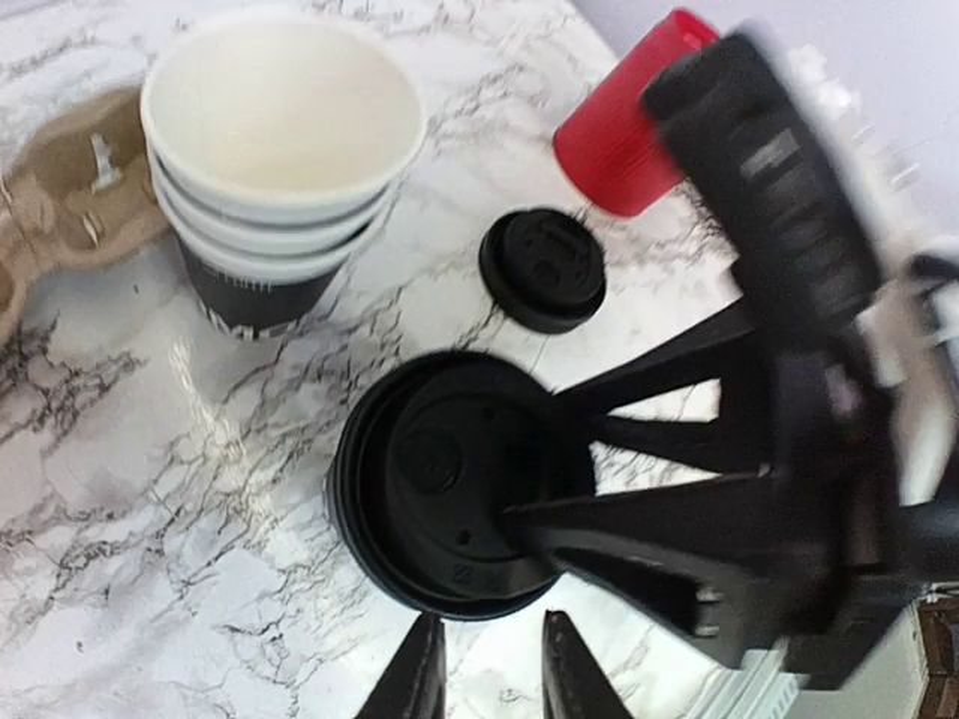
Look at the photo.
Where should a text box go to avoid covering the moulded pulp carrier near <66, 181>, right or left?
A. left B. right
B.
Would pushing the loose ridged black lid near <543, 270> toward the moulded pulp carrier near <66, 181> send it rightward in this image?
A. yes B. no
B.
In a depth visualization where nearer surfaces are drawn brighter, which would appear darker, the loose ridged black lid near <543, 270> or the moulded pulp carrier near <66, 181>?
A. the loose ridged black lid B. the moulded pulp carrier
A.
